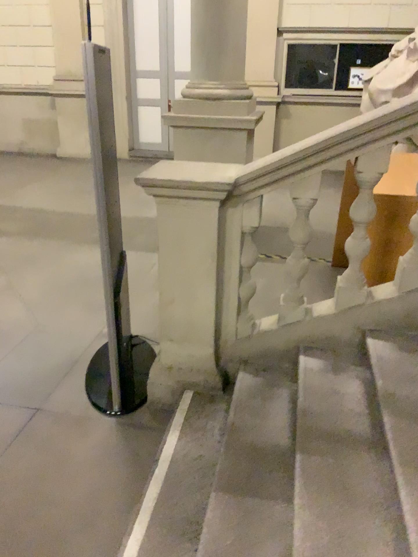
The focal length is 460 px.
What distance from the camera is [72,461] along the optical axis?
220 cm

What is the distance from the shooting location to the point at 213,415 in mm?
2299

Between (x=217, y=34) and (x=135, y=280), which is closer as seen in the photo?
(x=135, y=280)

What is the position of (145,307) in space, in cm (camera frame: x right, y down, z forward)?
(-44, 24, 331)

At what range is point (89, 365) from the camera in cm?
284

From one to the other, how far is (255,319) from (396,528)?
1.25m

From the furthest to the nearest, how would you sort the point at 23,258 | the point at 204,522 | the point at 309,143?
the point at 23,258 → the point at 309,143 → the point at 204,522

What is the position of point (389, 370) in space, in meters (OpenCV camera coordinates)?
(0.75, 0.40, 1.92)

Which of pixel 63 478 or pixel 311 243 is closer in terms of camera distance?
pixel 63 478

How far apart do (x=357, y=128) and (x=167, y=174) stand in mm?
841

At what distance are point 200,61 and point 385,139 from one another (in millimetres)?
2836

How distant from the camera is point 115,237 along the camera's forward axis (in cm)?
286

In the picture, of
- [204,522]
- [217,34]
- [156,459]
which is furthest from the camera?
[217,34]

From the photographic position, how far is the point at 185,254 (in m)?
2.24

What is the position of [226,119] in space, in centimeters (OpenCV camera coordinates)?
(17, -141, 430)

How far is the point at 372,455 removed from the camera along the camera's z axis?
1.68 meters

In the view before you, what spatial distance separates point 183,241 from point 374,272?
132 cm

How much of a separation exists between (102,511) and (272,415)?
0.83 metres

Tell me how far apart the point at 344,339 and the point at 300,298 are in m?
1.32

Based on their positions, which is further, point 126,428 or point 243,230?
point 126,428

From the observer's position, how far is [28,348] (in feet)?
10.1

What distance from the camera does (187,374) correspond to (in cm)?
251

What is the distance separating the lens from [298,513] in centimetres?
146
